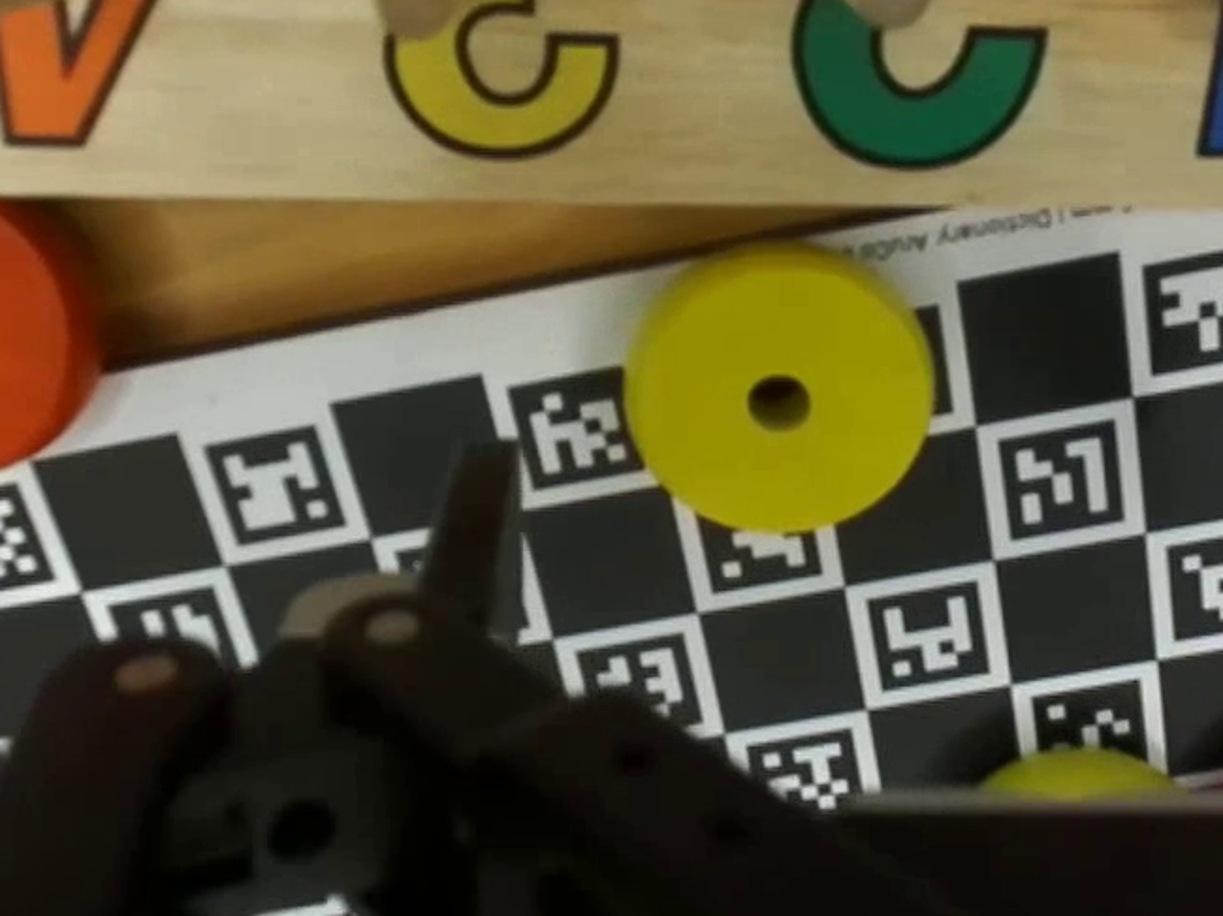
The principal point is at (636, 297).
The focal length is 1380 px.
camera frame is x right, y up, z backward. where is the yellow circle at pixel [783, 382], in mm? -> (18, -10, -169)
